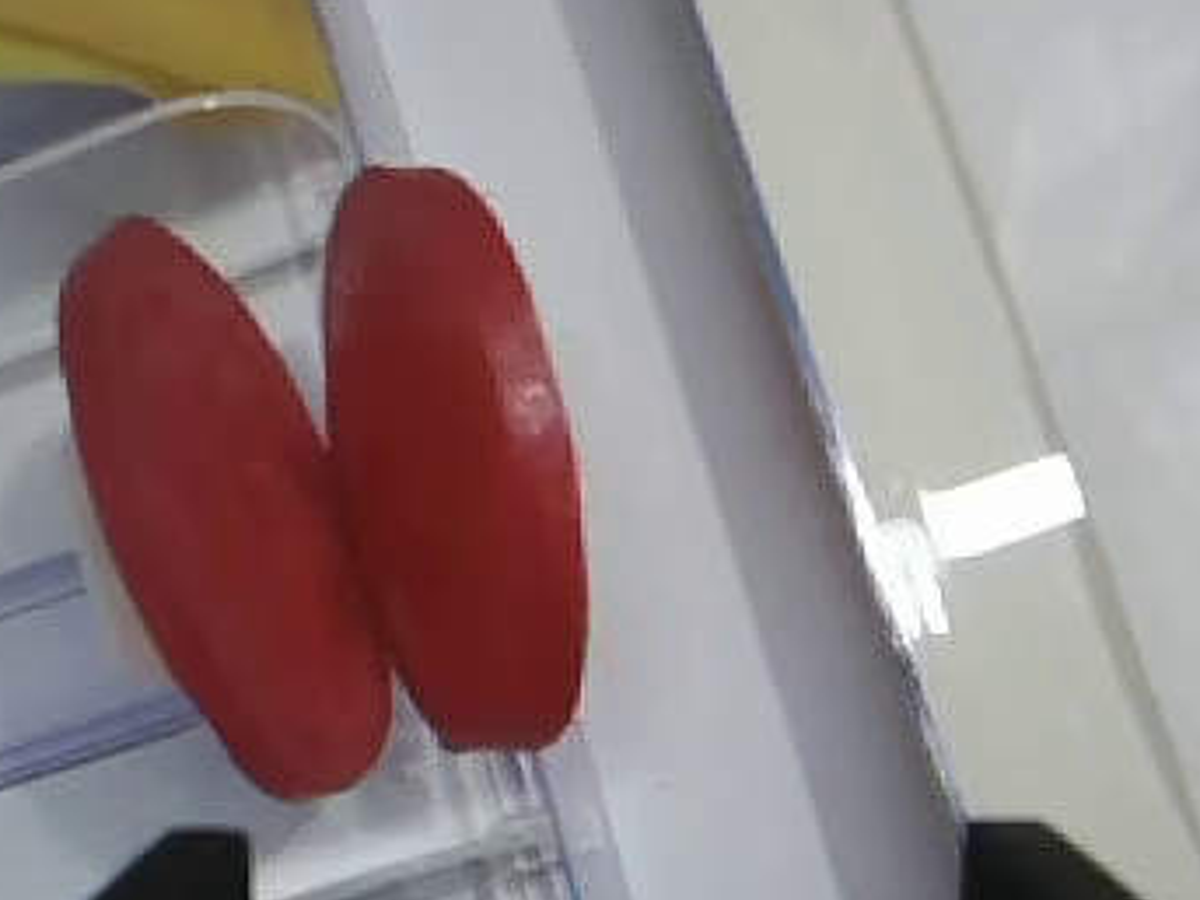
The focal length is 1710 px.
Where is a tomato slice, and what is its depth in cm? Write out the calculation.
Pixel: (190, 421)
Endpoints: (129, 218), (307, 797)
Span in the image = √((307 − 129)² + (797 − 218)²) = 606 px
True span ≈ 8.3 cm
Distance from the camera = focal length × true span / span in the image = 1710 × 8.3 / 606 = 23.4 cm
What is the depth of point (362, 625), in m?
0.263
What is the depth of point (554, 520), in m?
0.215
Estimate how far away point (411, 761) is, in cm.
28.2
